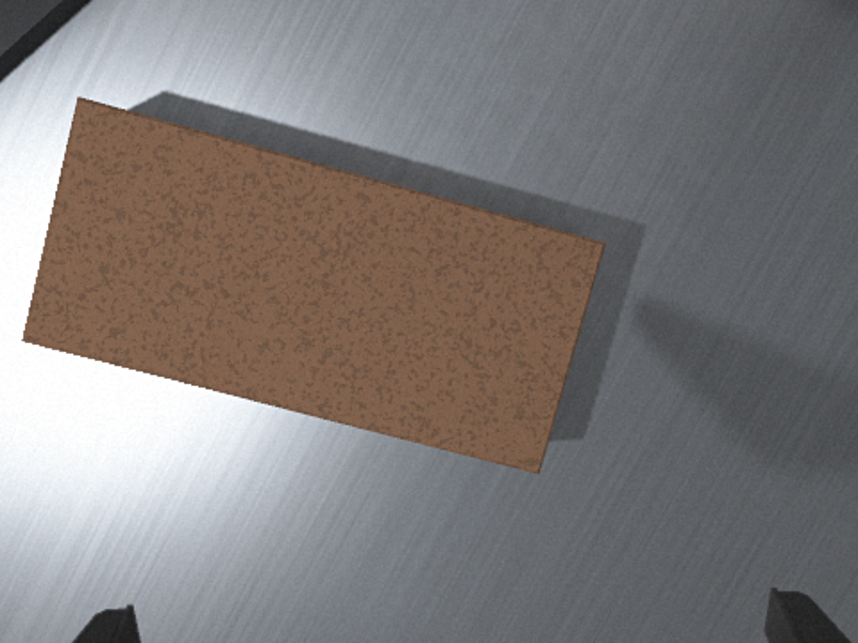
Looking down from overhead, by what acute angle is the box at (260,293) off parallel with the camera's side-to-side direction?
15°
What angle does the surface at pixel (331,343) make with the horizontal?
0°
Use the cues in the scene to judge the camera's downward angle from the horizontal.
84°
